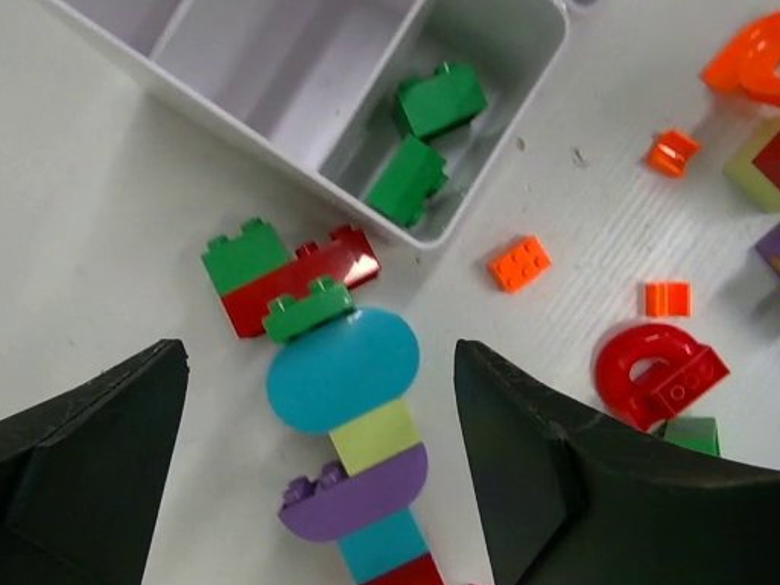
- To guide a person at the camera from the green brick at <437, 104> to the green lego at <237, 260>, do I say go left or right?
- Left.
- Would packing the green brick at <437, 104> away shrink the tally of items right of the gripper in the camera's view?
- Yes.
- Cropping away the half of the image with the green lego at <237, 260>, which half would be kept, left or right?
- Right.
